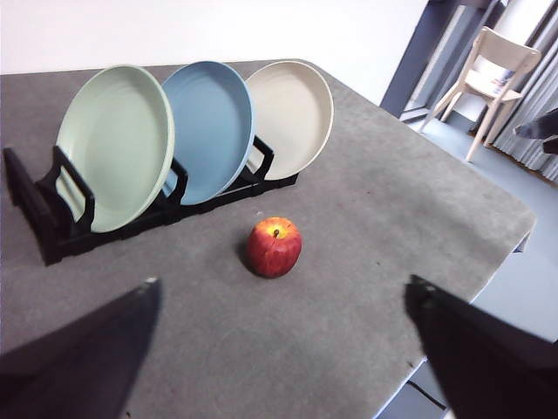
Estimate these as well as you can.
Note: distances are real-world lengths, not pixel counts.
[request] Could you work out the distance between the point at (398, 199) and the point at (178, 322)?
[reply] approx. 50.1 cm
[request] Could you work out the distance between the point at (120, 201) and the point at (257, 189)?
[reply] approx. 23.1 cm
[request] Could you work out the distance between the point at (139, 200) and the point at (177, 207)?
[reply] approx. 8.7 cm
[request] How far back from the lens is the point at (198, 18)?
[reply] approx. 90.0 cm
